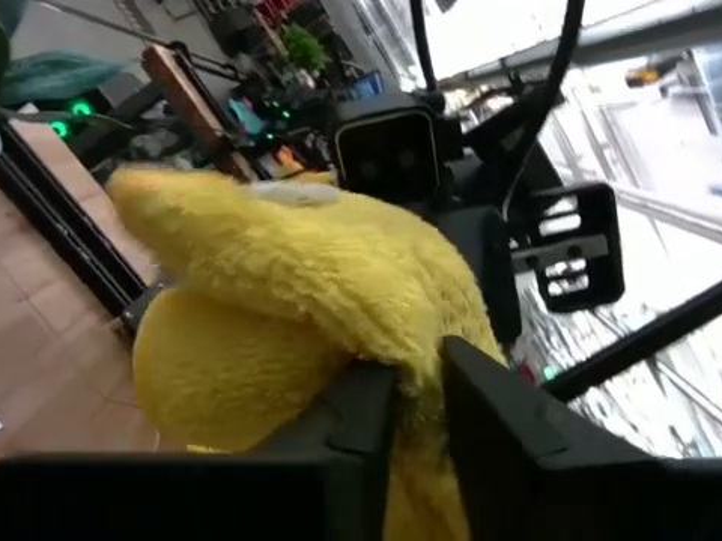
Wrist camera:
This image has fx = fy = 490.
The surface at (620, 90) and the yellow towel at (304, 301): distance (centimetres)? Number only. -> 412.0
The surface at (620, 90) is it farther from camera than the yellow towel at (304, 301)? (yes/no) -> yes
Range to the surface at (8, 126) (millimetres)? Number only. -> 603
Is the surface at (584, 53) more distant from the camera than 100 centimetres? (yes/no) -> yes
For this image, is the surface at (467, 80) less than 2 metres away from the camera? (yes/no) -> no
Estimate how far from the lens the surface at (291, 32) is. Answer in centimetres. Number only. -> 217.0
